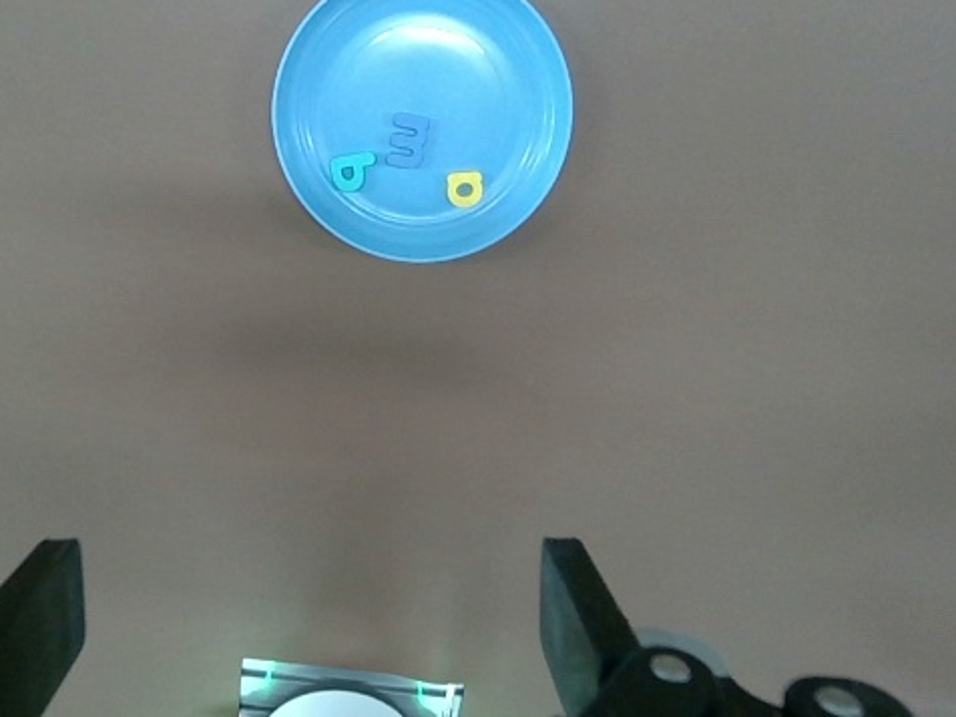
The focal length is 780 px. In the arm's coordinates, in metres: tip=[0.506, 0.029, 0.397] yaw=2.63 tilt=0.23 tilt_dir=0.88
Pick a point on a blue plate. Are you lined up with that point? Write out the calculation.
Blue plate: at (418, 23)
Spot straight below the gripper: (371, 173)
Gap right in the picture ≈ 0.032 m
Gap up in the picture ≈ 0.100 m
Picture right, in the arm's axes = (cos(yaw), sin(yaw)) = (cos(2.63), sin(2.63)) = (-0.872, 0.490)
Picture up, in the arm's axes = (-sin(yaw), cos(yaw)) = (-0.490, -0.872)
Move = gap right × picture right + gap up × picture up = 0.032 × (-0.872, 0.490) + 0.100 × (-0.490, -0.872) = (-0.077, -0.072) m
Goal = tip + move = (0.506, 0.029) + (-0.077, -0.072) = (0.429, -0.043) m
Length of the move = √((-0.077)² + (-0.072)²) = 0.105 m
Lined up (within 0.02 m)? 0.105 ≥ 0.02, so no
